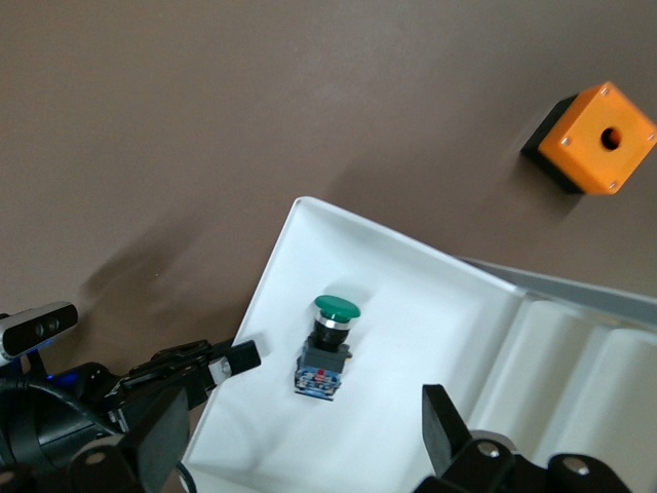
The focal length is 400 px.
the green button at (326, 346) left/right from fingers ... 0.4 inches right
tool tip to the green button at (326, 346) along axis ... 6.0 inches
